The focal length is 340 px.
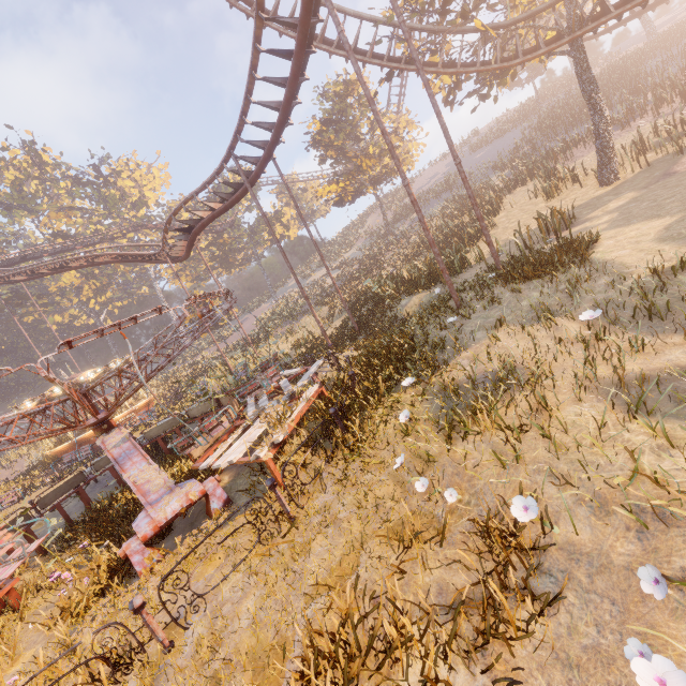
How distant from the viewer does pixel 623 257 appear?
7562mm

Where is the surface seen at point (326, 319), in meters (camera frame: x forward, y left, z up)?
(27.62, 1.34, 1.86)

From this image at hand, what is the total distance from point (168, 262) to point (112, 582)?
2006 centimetres

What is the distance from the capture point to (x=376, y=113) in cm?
895

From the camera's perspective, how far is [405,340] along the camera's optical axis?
30.8 ft

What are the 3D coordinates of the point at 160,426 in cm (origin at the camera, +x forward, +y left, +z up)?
(1306, 696, -316)

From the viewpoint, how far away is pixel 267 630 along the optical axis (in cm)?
362

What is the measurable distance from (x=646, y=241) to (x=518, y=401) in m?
5.92

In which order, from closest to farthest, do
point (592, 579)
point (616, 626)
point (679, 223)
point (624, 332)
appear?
point (616, 626)
point (592, 579)
point (624, 332)
point (679, 223)

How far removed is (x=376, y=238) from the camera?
1735 inches

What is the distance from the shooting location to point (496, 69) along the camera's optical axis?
619 inches

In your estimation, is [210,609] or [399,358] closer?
[210,609]

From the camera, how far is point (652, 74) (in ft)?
98.3

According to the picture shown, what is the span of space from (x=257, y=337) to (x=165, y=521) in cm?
2862

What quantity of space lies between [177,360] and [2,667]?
5589 centimetres

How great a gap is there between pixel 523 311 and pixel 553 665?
646 centimetres

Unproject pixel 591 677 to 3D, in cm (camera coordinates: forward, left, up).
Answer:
(239, -173, -233)

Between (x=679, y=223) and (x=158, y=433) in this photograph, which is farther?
(x=158, y=433)

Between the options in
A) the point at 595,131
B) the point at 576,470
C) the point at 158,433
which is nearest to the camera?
the point at 576,470

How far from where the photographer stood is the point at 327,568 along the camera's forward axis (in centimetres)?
409

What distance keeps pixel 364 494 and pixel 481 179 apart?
127 feet

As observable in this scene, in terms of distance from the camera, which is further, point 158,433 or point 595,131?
point 595,131

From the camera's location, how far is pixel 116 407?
9.70m
